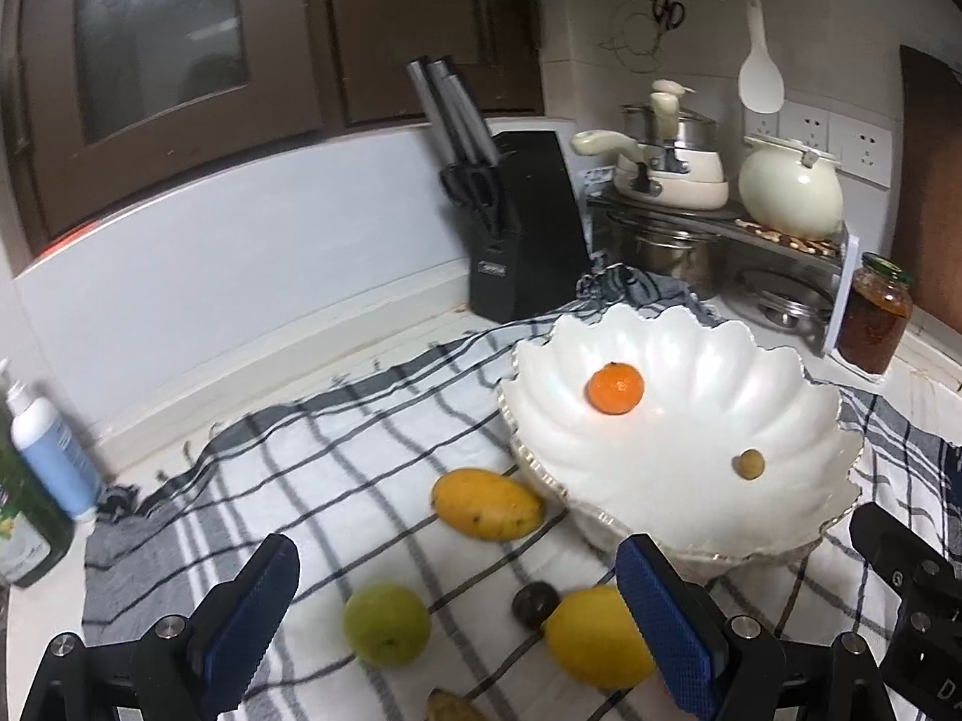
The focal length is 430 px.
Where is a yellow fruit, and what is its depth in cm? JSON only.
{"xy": [592, 635], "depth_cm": 17.8}
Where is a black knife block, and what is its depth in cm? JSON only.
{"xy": [526, 271], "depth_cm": 47.7}
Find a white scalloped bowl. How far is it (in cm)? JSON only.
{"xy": [651, 470], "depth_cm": 30.5}
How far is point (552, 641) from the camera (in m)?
0.193
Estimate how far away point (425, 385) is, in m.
0.428
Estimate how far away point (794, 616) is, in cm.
19.3
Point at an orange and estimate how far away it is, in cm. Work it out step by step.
Location: (616, 388)
Opposite edges: (597, 370), (634, 407)
Apparent size = √((634 − 597)² + (407 − 370)²) = 52 px
Actual size ≈ 4.4 cm
Distance = focal length × actual size / apparent size = 430 × 4.4 / 52 = 36.4 cm
